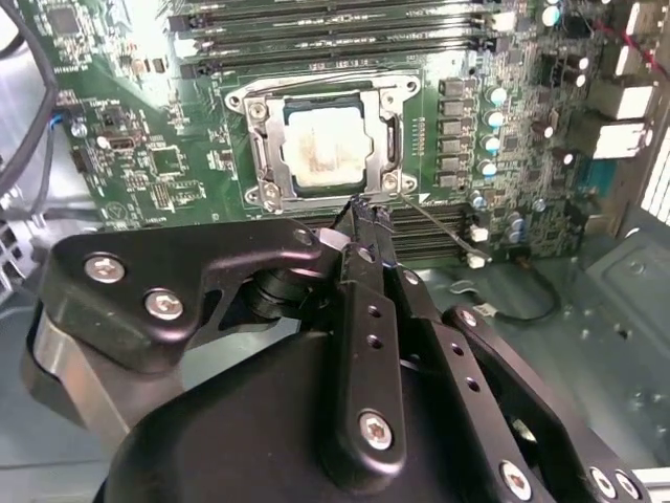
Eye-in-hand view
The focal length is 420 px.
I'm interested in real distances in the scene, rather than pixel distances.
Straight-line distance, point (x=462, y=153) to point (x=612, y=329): five inches.
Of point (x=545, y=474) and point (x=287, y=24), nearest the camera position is point (x=545, y=474).
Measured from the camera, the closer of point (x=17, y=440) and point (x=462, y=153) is point (x=17, y=440).
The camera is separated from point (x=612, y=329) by eight inches.
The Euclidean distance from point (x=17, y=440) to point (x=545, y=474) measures nine inches.
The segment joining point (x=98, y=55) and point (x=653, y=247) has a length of twelve inches.
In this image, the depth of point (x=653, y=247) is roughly eight inches.
